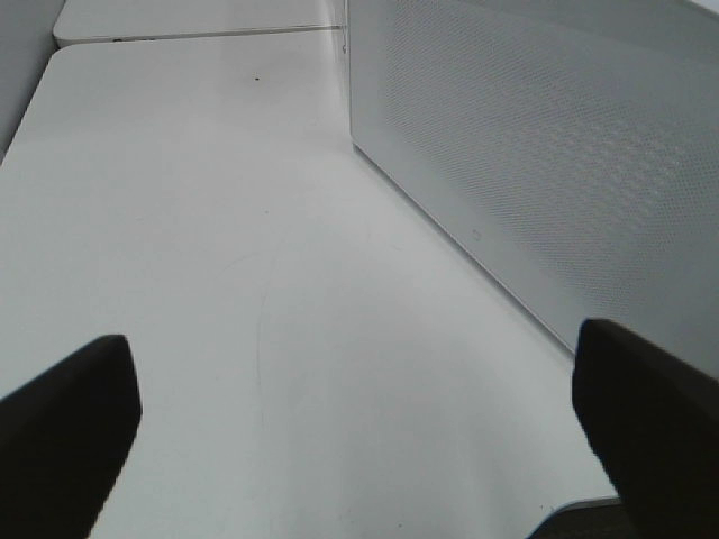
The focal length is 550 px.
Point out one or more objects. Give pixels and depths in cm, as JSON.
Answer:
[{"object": "perforated white panel", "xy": [539, 147], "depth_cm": 33.5}]

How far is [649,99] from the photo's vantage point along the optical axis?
10.28 inches

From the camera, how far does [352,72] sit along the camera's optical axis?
49.2 centimetres

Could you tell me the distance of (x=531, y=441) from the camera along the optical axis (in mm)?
361

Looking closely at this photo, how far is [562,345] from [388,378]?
5.15 inches

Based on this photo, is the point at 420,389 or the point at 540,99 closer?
the point at 540,99

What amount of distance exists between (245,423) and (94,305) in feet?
0.534

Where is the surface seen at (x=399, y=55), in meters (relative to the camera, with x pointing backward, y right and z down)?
(-0.420, 0.032, -0.143)

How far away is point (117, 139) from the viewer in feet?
1.879

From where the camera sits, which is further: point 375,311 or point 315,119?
point 315,119

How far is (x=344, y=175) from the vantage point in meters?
0.532

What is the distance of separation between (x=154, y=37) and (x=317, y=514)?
609mm

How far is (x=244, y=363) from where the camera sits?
0.402 metres

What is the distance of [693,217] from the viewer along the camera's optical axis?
267 millimetres

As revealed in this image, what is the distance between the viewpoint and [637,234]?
30.0 cm

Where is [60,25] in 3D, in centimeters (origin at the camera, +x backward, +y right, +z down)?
(-72.5, -38.5, -28.5)

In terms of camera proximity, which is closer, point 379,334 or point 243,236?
point 379,334

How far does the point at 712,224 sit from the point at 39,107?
2.090 ft
